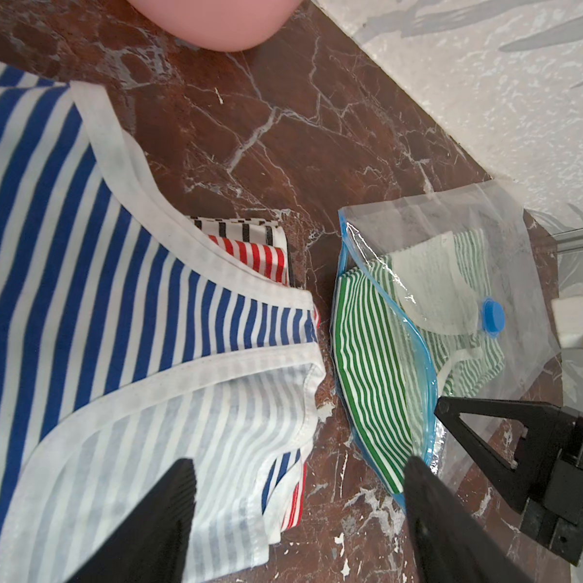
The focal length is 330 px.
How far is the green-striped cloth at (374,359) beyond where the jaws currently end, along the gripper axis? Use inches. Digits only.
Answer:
7.4
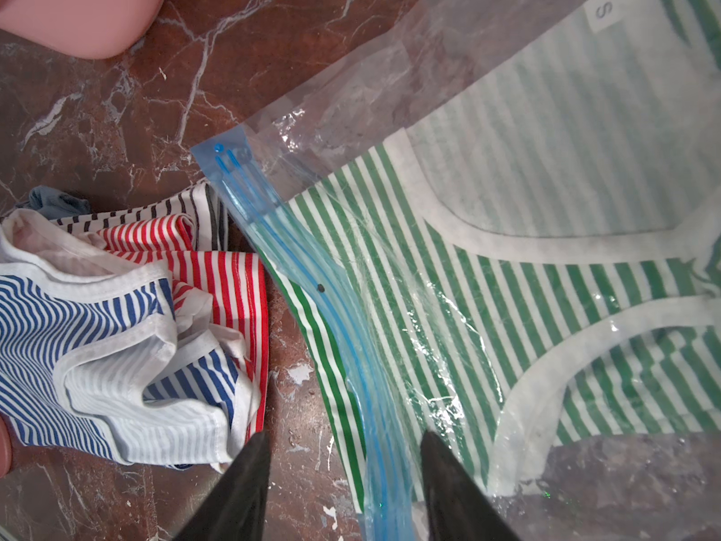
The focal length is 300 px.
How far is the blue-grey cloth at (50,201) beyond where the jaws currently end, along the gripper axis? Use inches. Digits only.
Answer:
9.0
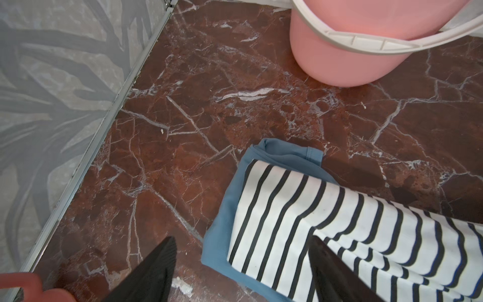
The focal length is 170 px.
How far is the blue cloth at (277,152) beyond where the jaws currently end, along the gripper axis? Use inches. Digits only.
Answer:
5.9
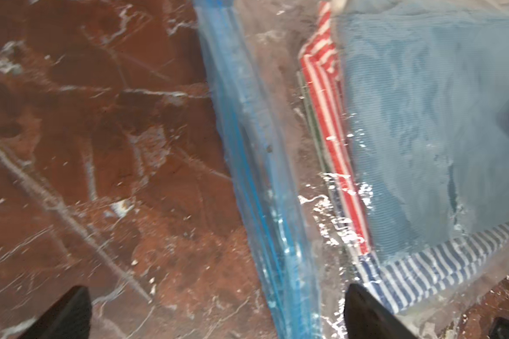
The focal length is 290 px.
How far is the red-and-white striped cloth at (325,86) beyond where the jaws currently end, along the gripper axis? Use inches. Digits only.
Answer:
6.6
